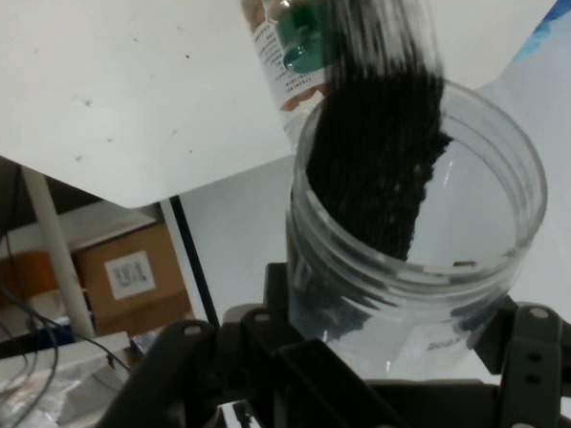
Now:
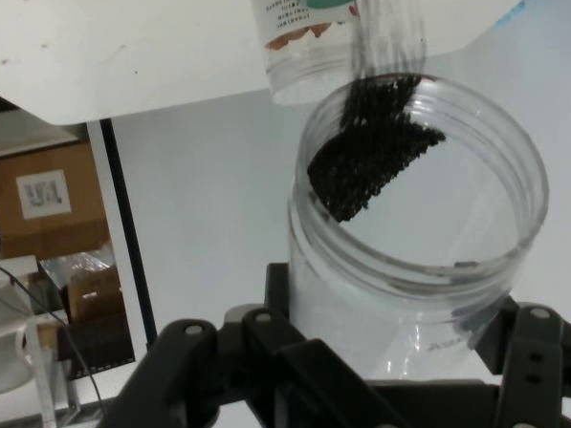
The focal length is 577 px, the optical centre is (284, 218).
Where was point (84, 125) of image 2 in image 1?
[158, 206]
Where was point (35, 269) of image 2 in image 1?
[128, 344]
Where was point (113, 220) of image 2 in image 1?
[190, 289]
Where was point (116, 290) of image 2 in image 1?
hidden
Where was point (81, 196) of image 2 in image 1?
[163, 272]
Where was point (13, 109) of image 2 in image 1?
[96, 201]
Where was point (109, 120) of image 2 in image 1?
[177, 198]
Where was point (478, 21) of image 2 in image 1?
[500, 55]
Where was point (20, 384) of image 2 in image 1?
out of view
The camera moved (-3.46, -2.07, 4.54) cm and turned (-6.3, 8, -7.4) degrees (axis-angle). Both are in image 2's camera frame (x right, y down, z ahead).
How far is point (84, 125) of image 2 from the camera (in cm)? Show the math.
Match in image 1: (158, 206)
Lens distortion: small
With the camera's turn undone = (158, 206) rotated by (6.3, -8, 7.4) degrees = (76, 118)
Parallax in x = 76 - 84 = -8 px, too small to triangulate
Depth ≈ 124.0 cm
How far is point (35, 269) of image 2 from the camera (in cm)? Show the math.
Match in image 1: (128, 344)
Lens distortion: small
With the camera's turn undone = (128, 344) rotated by (6.3, -8, 7.4) degrees = (29, 257)
Parallax in y = 257 - 269 = -12 px
Pixels from centre = 257 - 218 = 39 px
Depth = (focal length · move down - pixels from centre · move ahead) / parallax = (577 · (-2.07) - 39 · 4.54) / (-12) = (-1194.39 - 177.06) / (-12) = -1371.45 / (-12) = 114.3 cm
